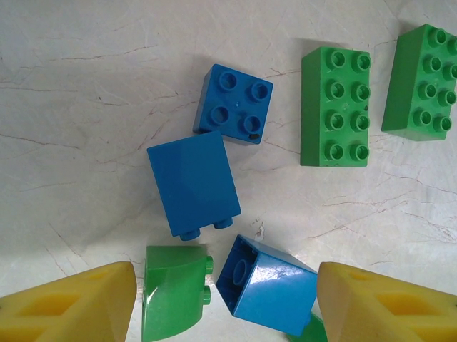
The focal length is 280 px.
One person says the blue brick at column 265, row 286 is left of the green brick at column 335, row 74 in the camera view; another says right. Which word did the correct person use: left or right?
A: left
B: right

A

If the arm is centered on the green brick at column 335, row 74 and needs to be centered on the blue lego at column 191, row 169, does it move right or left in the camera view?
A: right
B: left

B

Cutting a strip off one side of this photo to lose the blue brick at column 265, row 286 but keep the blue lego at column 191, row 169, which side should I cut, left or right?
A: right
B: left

A

